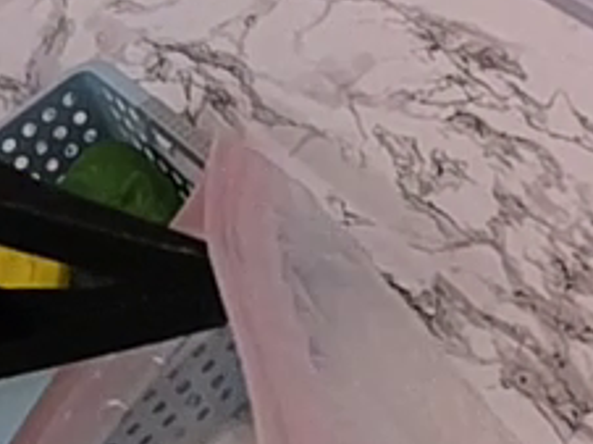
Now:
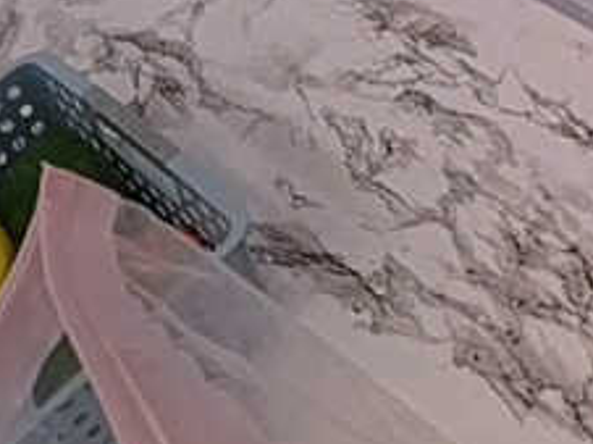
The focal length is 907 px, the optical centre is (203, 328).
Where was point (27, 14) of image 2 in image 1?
[77, 20]
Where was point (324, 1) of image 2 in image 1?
[375, 18]
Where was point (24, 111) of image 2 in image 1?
[78, 118]
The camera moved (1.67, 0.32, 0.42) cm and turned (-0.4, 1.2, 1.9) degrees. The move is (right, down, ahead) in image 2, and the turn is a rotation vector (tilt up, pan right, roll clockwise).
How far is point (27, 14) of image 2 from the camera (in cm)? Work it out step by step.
In image 1: (77, 20)
Lens distortion: too large to triangulate
Depth ≈ 67.5 cm
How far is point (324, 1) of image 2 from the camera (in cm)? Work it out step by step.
In image 1: (375, 18)
Lens distortion: too large to triangulate
Depth ≈ 58.4 cm
